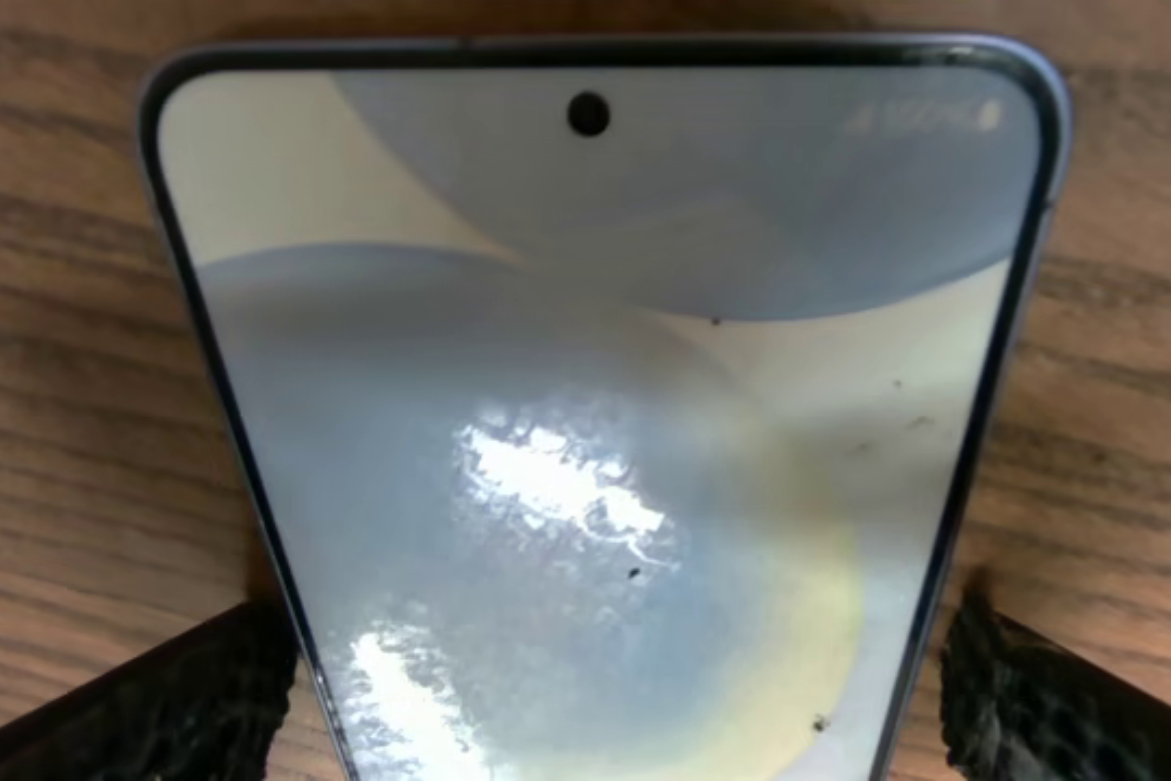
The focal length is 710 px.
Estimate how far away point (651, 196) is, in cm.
6.7
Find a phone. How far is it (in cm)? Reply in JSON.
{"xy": [606, 278], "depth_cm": 7.1}
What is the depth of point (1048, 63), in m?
0.061
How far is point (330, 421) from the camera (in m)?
0.080
